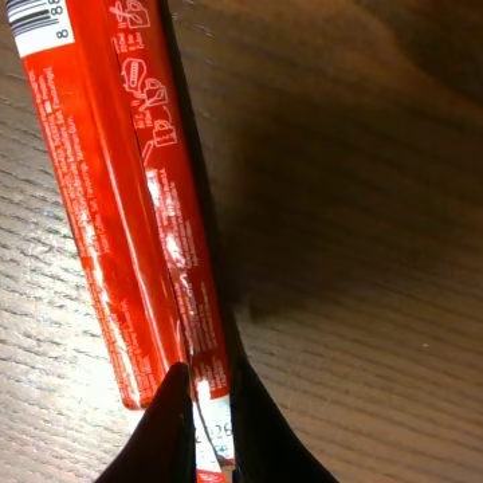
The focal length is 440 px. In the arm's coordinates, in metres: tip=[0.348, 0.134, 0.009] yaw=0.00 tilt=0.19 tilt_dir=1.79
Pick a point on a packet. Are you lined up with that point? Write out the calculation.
Packet: pixel (89, 40)
Spot straight below the gripper: (200, 385)
Offset right in the picture ≈ -0.021 m
Offset up in the picture ≈ 0.073 m
Picture right, in the arm's axes = (cos(yaw), sin(yaw)) = (cos(0.00), sin(0.00)) = (1.000, 0.000)
Picture up, in the arm's axes = (-sin(yaw), cos(yaw)) = (0.000, 1.000)
Move = offset right · picture right + offset up · picture up = -0.021 · (1.000, 0.000) + 0.073 · (0.000, 1.000) = (-0.021, 0.073) m
Target = tip + move = (0.348, 0.134) + (-0.021, 0.073) = (0.327, 0.207) m
Length of the move = √((-0.021)² + 0.073²) = 0.076 m
Lined up (within 0.02 m)? 0.076 ≥ 0.02, so no
